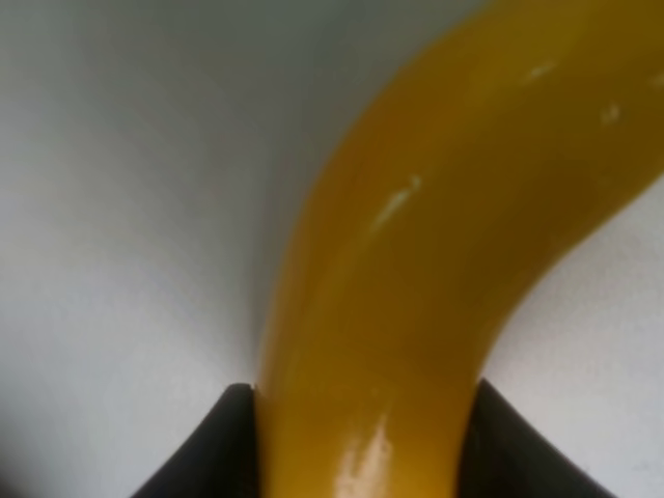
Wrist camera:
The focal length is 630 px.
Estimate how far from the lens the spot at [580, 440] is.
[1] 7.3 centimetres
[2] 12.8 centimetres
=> [2]
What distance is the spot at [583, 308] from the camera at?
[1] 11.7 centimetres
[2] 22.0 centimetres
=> [1]
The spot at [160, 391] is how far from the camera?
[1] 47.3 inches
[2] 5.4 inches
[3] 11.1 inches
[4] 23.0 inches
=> [2]
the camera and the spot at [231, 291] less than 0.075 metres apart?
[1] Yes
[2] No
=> [2]
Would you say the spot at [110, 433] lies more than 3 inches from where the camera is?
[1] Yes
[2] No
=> [1]
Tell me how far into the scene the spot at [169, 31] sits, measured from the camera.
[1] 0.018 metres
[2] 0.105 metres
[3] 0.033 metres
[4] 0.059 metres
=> [2]
